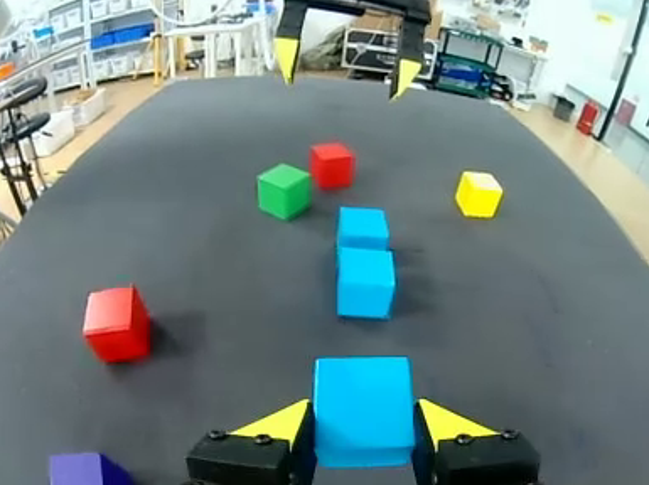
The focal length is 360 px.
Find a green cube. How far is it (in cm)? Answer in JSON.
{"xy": [282, 186], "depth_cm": 25.3}
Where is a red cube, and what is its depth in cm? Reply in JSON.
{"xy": [117, 314], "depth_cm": 15.0}
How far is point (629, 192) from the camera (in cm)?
256.4
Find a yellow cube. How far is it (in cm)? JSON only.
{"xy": [479, 191], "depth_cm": 30.1}
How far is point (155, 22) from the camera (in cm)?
271.6
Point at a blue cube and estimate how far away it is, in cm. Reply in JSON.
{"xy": [363, 396], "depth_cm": 9.8}
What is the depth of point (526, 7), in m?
3.19
